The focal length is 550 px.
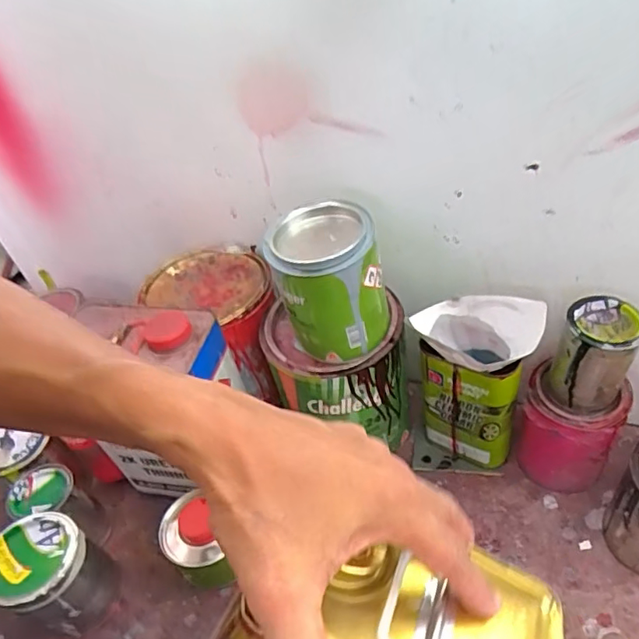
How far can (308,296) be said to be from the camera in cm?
55.4

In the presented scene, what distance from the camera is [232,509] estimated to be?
0.229 m

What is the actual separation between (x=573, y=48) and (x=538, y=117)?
6.1 cm

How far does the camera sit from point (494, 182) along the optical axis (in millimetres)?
567

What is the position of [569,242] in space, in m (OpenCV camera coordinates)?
(0.261, -0.077, 0.574)

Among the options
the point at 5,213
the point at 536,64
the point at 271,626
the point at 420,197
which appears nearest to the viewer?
the point at 271,626

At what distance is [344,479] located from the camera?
0.239 m

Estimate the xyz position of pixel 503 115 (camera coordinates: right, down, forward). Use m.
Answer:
(0.171, -0.182, 0.530)

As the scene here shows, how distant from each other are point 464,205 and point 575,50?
172 mm

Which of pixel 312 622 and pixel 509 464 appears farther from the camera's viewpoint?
pixel 509 464

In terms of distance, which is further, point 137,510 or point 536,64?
point 137,510

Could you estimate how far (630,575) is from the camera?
0.544 metres

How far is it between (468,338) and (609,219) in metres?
0.187

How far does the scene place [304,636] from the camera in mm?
203

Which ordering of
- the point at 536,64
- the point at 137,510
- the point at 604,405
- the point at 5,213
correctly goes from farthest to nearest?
1. the point at 5,213
2. the point at 137,510
3. the point at 604,405
4. the point at 536,64

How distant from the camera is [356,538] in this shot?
0.234 metres

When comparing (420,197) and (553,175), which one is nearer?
(553,175)

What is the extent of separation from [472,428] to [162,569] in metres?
0.415

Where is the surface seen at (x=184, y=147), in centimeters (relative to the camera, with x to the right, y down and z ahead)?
(-15.4, -19.4, 71.2)

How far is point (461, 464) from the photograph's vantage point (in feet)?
2.316

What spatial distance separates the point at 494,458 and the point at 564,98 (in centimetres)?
40.8

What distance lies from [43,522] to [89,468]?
0.134m

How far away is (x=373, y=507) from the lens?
23.4 centimetres
